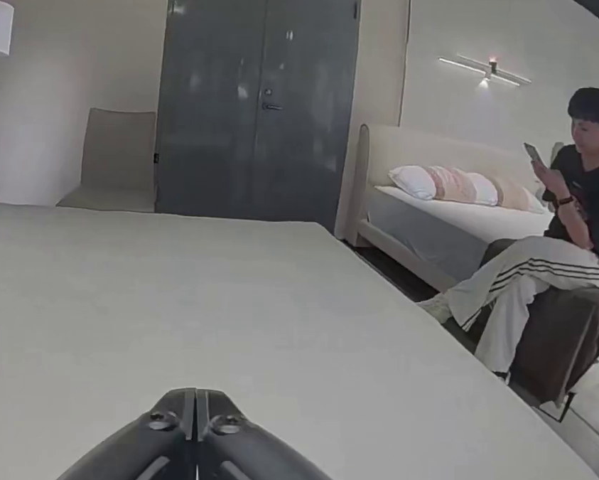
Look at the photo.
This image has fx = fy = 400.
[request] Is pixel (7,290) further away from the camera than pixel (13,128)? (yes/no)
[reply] No.
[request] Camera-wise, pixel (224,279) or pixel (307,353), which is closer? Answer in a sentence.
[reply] Pixel (307,353) is nearer the lens.
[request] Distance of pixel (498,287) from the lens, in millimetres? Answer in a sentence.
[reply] The camera is 1366 millimetres from pixel (498,287).
